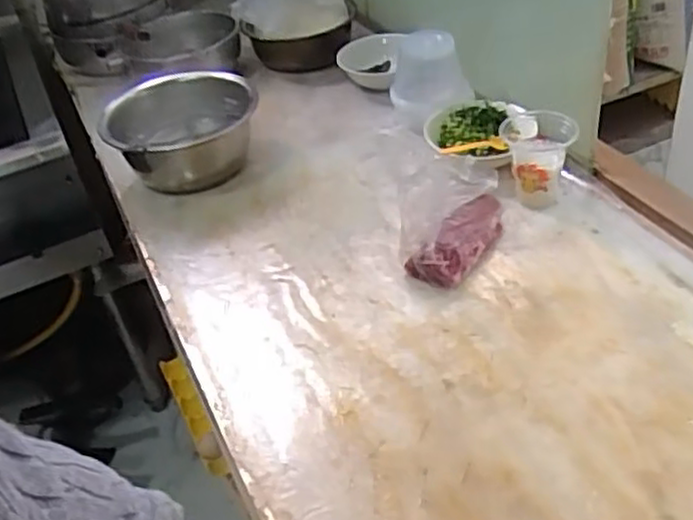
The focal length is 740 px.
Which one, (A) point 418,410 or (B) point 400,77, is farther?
(B) point 400,77

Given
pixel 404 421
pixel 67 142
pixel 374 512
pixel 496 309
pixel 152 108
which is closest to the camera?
pixel 374 512

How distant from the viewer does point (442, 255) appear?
77.9cm

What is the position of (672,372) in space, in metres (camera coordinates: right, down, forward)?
(0.299, 0.103, 0.663)

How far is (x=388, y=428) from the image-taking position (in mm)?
661

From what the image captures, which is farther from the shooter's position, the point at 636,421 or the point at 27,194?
the point at 27,194

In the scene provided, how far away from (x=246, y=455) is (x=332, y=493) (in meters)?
0.09

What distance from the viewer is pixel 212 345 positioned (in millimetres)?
778

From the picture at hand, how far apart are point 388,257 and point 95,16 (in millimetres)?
817

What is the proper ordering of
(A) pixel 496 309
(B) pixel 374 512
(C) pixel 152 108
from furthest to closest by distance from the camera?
(C) pixel 152 108 → (A) pixel 496 309 → (B) pixel 374 512

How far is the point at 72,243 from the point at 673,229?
920 mm

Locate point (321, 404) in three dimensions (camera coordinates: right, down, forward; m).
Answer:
(-0.023, 0.135, 0.692)

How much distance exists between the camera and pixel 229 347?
30.40 inches

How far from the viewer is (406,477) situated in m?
0.62

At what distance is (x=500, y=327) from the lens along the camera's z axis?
736mm

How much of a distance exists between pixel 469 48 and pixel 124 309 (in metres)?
0.90

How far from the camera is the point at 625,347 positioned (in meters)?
0.69

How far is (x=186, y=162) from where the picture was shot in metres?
1.00

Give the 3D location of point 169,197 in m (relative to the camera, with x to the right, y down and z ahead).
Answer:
(-0.239, -0.085, 1.015)

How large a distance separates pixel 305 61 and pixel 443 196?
53.1 cm

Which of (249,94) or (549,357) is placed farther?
(249,94)

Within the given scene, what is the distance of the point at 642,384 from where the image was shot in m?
0.66

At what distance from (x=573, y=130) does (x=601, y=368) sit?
1.007 ft
